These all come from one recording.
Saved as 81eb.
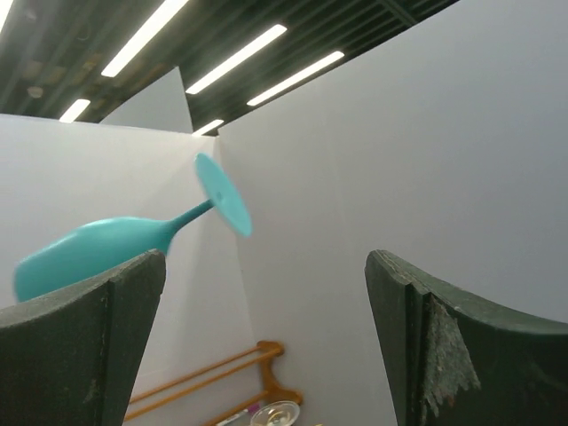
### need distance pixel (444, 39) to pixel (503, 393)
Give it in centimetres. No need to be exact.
~77cm

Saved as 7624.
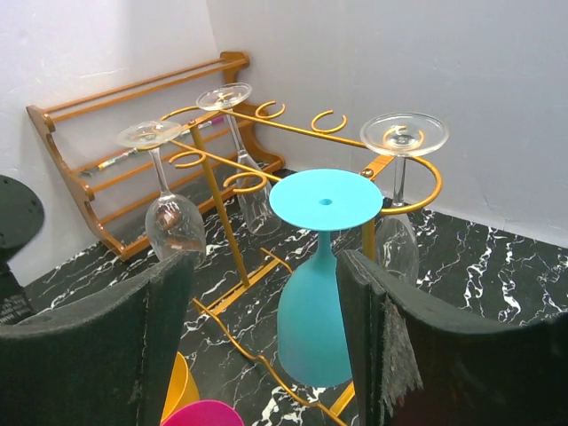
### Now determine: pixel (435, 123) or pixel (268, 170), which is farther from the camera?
pixel (268, 170)

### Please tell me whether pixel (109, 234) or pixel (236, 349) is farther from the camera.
pixel (109, 234)

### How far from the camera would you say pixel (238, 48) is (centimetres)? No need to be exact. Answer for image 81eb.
~262cm

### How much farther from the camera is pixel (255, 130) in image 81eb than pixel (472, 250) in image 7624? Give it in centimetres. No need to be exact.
38cm

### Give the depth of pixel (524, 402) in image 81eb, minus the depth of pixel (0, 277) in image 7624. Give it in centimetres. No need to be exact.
-21cm

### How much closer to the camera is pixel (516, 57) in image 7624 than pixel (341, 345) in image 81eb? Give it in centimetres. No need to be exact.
33cm

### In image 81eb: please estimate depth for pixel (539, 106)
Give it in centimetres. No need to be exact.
~59cm

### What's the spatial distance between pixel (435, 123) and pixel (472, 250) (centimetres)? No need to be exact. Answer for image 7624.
~44cm

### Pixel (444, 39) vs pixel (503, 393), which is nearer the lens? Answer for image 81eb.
pixel (503, 393)

